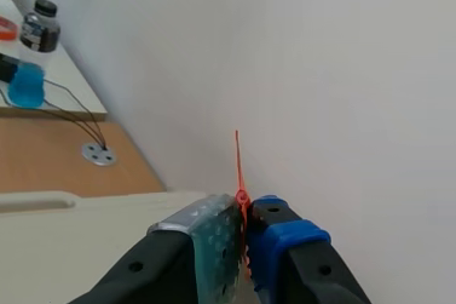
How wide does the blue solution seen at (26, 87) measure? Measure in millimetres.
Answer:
roughly 65 mm
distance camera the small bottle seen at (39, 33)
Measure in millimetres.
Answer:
901 mm or so.
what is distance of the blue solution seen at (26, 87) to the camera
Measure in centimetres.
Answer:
About 97.6 cm.
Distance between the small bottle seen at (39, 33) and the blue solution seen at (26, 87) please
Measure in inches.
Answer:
approx 5.2 in
